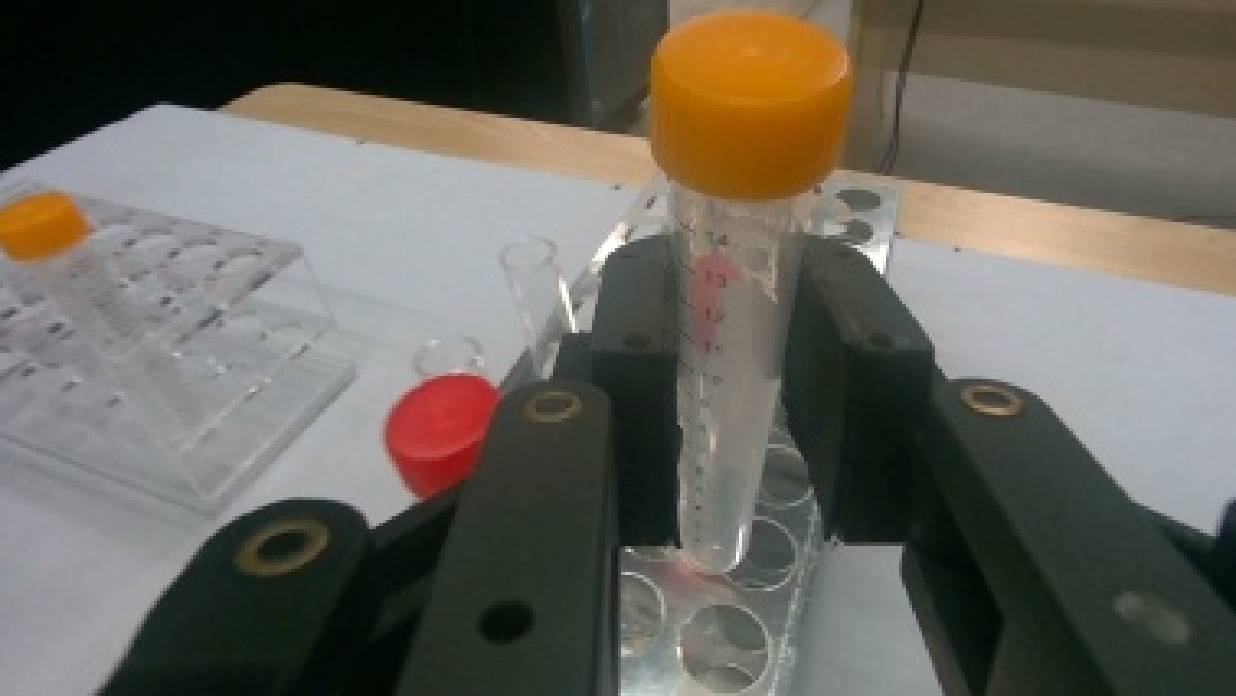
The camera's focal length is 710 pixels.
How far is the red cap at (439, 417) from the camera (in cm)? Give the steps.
Real size ~ 2.1 cm
Edges: (412, 489), (456, 373)
Size in the image = sqrt((456 - 412)**2 + (489 - 373)**2) = 124 px
Distance from the camera = focal length * real size / size in the image = 710 * 2.1 / 124 = 12.0 cm
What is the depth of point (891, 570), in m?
0.241
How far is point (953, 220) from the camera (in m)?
0.439
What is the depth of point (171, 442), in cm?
24.4
